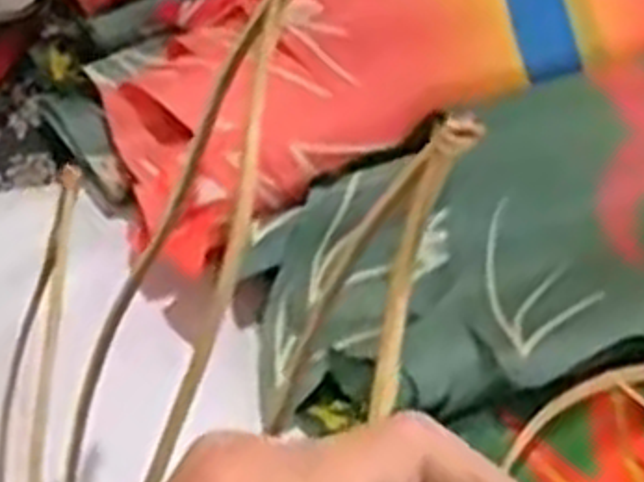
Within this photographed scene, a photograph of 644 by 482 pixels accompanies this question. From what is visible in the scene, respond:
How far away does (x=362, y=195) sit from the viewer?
85.5 centimetres

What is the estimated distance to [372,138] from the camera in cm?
86.3

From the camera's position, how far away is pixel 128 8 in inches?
36.83

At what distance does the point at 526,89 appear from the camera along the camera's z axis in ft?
2.974

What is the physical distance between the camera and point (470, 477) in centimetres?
30.3

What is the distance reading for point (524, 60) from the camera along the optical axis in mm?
912

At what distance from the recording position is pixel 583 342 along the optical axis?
32.59 inches

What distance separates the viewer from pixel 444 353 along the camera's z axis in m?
0.857

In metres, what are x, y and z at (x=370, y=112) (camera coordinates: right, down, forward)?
(0.032, -0.088, 0.869)

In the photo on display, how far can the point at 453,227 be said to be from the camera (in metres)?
0.876
